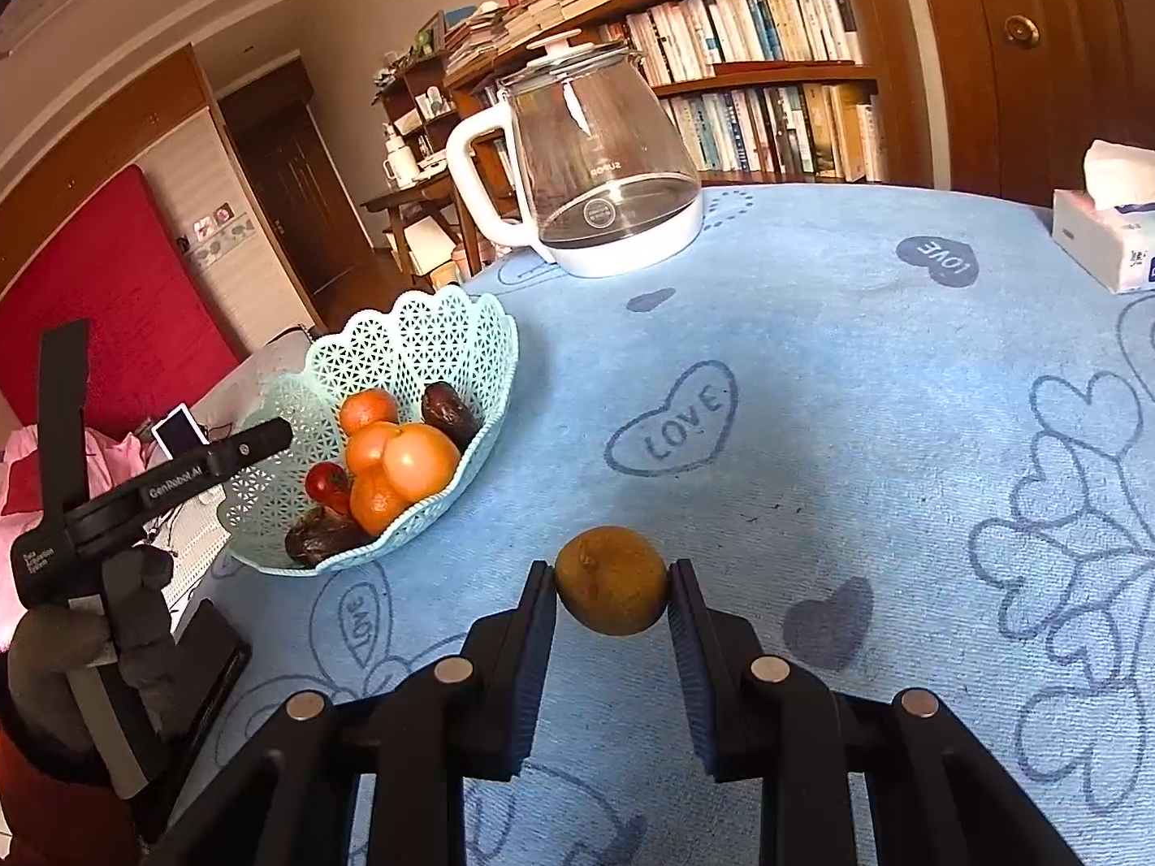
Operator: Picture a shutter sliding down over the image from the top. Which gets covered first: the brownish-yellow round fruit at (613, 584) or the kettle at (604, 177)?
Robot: the kettle
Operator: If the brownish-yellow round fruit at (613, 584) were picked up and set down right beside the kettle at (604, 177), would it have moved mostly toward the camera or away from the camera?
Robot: away from the camera
